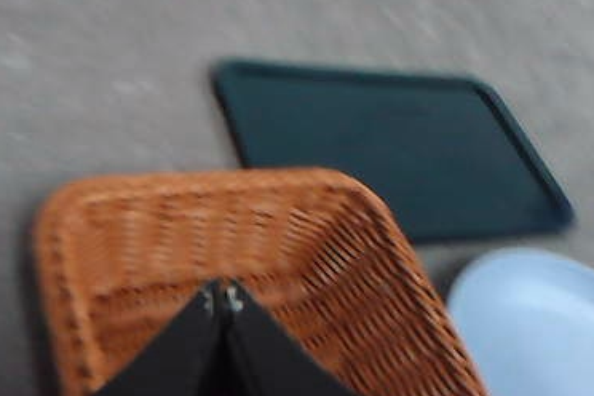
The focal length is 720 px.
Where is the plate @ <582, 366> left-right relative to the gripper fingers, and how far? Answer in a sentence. To line the gripper up with the plate @ <582, 366>, it needs to move 232 millimetres to the right.
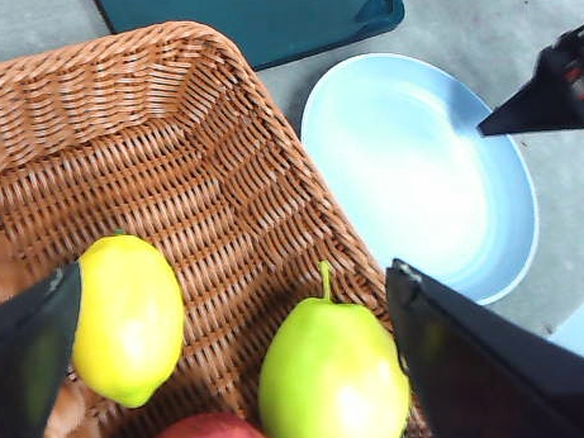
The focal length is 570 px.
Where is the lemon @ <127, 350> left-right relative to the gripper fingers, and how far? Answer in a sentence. To line the gripper up with the lemon @ <127, 350>, it needs to move 48 millimetres to the left.
